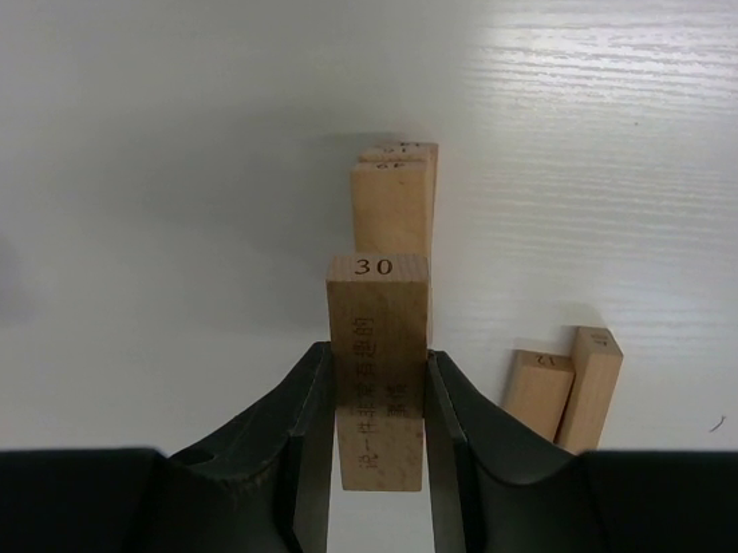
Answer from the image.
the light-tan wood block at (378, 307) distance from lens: 121 mm
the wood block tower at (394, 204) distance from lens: 169 mm
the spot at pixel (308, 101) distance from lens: 216 mm
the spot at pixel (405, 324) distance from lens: 123 mm
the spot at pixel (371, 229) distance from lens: 174 mm
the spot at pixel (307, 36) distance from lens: 206 mm
